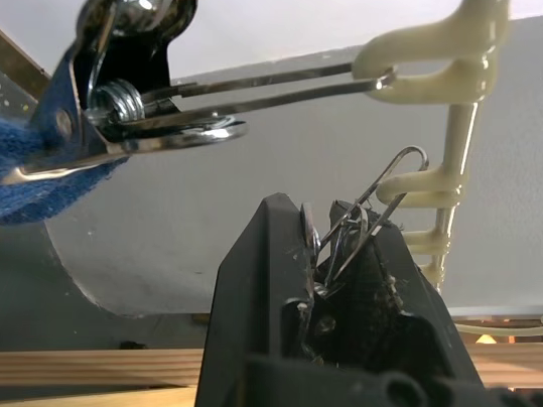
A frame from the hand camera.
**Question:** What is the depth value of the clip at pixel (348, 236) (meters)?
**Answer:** It's 0.085 meters away.

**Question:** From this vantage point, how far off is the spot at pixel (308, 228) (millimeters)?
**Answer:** About 79 millimeters from the camera.

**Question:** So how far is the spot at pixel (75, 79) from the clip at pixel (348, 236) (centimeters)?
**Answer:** Roughly 7.2 centimeters in a straight line.

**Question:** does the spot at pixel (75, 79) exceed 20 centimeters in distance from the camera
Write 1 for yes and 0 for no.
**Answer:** 0

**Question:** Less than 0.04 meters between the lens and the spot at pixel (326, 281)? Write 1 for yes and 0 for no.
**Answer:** 0

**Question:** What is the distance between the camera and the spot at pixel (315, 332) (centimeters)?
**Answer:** Close to 7.7 centimeters.

